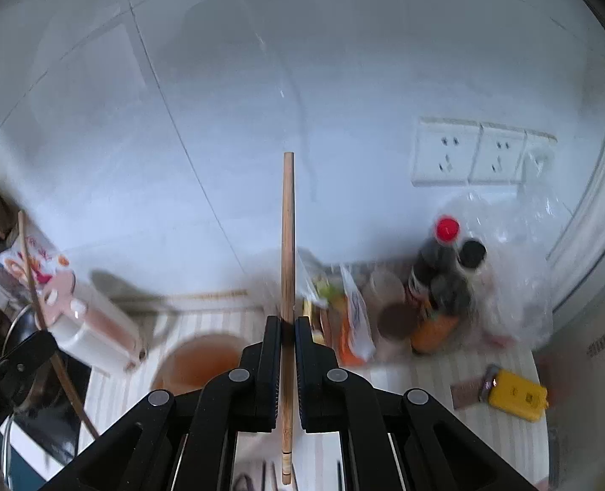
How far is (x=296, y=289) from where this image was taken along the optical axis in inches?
13.51

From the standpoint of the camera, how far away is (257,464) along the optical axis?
1.009 feet

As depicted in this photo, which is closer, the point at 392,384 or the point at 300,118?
the point at 300,118

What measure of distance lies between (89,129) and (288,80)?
0.809 ft

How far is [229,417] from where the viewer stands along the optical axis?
0.055m

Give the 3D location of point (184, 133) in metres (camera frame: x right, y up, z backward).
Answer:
(-0.129, 0.126, -0.251)

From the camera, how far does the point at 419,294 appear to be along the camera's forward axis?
0.375 m

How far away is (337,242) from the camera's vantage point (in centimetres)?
39.4

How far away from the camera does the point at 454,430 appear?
0.046 m

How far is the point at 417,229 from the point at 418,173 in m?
0.106

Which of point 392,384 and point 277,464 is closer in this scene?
point 277,464

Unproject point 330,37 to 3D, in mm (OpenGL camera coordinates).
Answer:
(29, 192, -185)

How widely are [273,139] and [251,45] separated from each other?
10.8cm

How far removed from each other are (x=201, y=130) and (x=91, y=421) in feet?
2.102

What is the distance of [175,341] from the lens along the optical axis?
478 mm

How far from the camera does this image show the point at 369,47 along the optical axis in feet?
0.625

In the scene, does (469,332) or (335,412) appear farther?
(469,332)

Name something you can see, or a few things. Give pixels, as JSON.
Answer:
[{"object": "yellow box", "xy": [517, 394]}]
